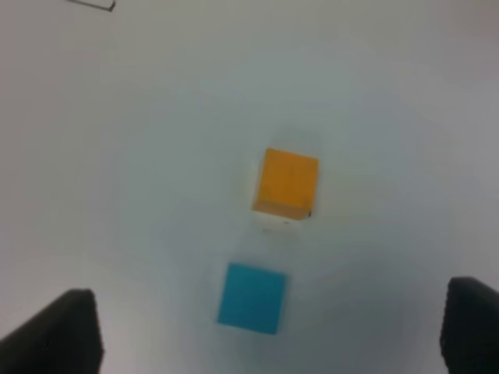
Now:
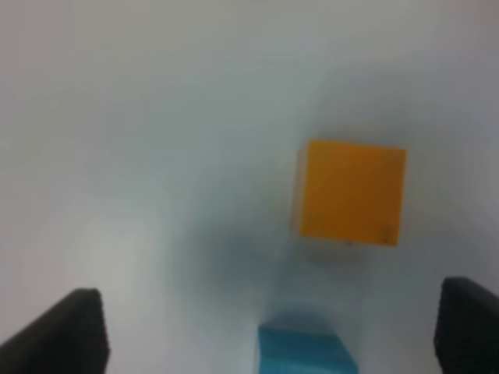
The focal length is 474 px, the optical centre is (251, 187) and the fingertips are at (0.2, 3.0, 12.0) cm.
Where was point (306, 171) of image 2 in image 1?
[264, 164]
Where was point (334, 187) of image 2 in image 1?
[279, 173]
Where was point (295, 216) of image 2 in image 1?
[255, 195]
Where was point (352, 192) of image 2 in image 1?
[288, 178]
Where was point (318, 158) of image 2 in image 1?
[271, 157]
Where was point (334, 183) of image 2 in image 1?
[279, 172]
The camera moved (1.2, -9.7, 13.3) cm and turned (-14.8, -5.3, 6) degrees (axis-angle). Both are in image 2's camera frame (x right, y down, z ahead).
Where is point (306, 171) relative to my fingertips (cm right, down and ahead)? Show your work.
Match in image 1: (264, 164)
Lens distortion: small
Without the rotation = (264, 164) rotated by (14.8, 5.3, -6) degrees = (301, 33)
Parallax in y = 33 - 171 = -138 px
Pixels from centre = 33 - 187 = -154 px
Depth = (focal length * move down - pixels from centre * move ahead) / parallax = (474 * (-9.7) - (-154) * 13.3) / (-138) = (-4597.8 - (-2048.2)) / (-138) = -2549.6 / (-138) = 18.5 cm
Right of the camera = (x - centre x) * depth / focal length = (306 - 251) * 18.5 / 474 = 2.1 cm
Down from the camera = (y - centre y) * depth / focal length = (171 - 187) * 18.5 / 474 = -0.6 cm
Offset = (right, down, depth) - fingertips = (2.1, -0.6, 18.5) - (0.2, 3.0, 12.0) = (1.9, -3.6, 6.5) cm
Between the fingers? no
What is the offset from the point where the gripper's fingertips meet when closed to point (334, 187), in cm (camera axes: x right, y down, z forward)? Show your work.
Match in image 1: (279, 173)
Lens distortion: small
Without the rotation = (279, 173) rotated by (14.8, 5.3, -6) degrees = (317, 41)
Parallax in y = 41 - 187 = -146 px
Pixels from centre = 41 - 187 = -146 px
Depth = (focal length * move down - pixels from centre * move ahead) / parallax = (474 * (-9.7) - (-146) * 13.3) / (-146) = (-4597.8 - (-1941.8)) / (-146) = -2656 / (-146) = 18.2 cm
Right of the camera = (x - centre x) * depth / focal length = (334 - 251) * 18.2 / 474 = 3.2 cm
Down from the camera = (y - centre y) * depth / focal length = (187 - 187) * 18.2 / 474 = 0.0 cm
Offset = (right, down, depth) - fingertips = (3.2, 0.0, 18.2) - (0.2, 3.0, 12.0) = (3.0, -3.0, 6.2) cm
Between the fingers? no
